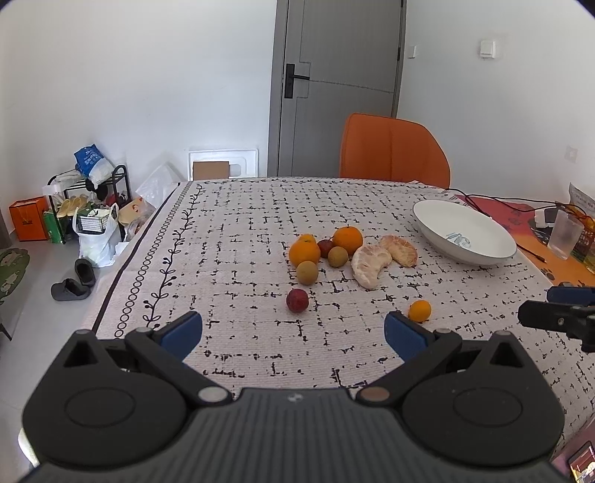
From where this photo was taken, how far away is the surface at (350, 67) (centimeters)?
Around 152.2 cm
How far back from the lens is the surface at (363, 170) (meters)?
Around 0.875 m
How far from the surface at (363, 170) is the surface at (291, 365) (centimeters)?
Around 77.6 cm
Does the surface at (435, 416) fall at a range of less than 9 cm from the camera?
Yes
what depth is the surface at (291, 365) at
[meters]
Around 0.226 m
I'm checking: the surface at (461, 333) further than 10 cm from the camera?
Yes
